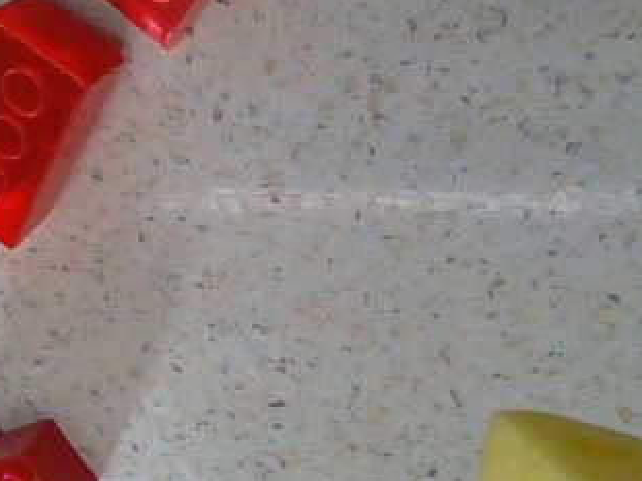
For this photo, is the small red brick at 27,473 or the red bricks at 7,143 closer to the camera? Answer in JSON.
=> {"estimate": "red bricks"}
How far away does the surface at 116,58 sit from the point where this was shot, in inches? Answer in JSON.
=> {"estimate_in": 7.8}
Where along the depth axis is the surface at 46,455, counting from the camera, in inches? Answer in JSON.
=> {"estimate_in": 11.3}
